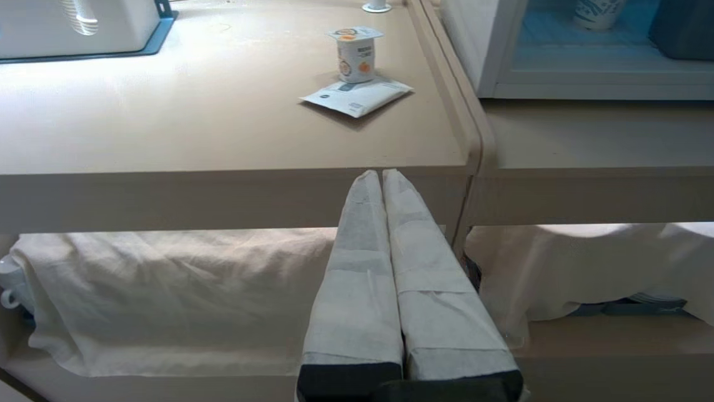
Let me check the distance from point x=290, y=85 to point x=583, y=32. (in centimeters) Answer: It's about 41.1 cm.
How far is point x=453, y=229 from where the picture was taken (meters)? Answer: Maybe 0.534 m.
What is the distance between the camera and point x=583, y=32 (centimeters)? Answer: Its depth is about 57.0 cm.
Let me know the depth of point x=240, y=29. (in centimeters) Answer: I'd say 72.3 cm.
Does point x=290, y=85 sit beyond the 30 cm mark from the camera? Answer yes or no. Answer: yes
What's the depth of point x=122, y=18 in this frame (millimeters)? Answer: Approximately 610 mm.
